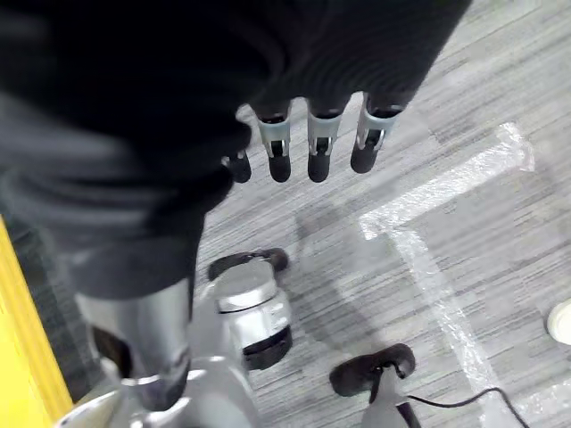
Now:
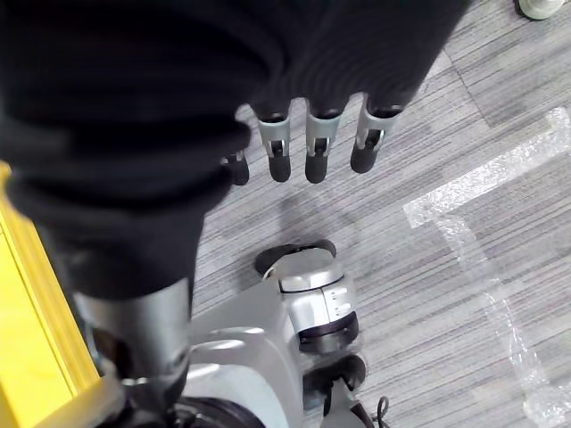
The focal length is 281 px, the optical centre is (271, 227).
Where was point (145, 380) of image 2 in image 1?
on the gripper
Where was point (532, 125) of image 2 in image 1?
[481, 140]
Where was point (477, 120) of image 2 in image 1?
[428, 137]
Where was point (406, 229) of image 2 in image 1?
[361, 241]
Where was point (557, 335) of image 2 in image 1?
[512, 348]
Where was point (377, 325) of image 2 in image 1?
[336, 333]
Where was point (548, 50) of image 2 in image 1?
[498, 68]
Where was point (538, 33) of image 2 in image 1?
[486, 51]
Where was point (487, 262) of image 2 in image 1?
[440, 274]
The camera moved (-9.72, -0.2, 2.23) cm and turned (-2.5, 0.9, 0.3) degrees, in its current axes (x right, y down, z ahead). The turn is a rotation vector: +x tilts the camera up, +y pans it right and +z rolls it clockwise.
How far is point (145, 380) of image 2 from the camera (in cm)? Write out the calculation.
In image 1: it moves with the camera, so can't triangulate
Depth by eye ≈ 7.4 cm
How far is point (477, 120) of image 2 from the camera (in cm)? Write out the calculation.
In image 1: (428, 137)
Lens distortion: small
Without the rotation = (428, 137) rotated by (2.5, -0.9, -0.3) degrees = (424, 123)
Disparity in x = 424 - 477 = -53 px
Pixels from centre = 424 - 271 = 153 px
Depth = (focal length * move right - pixels from centre * move ahead) / disparity = (281 * (-9.72) - 153 * 2.23) / (-53) = (-2731.32 - 341.19) / (-53) = -3072.51 / (-53) = 58.0 cm
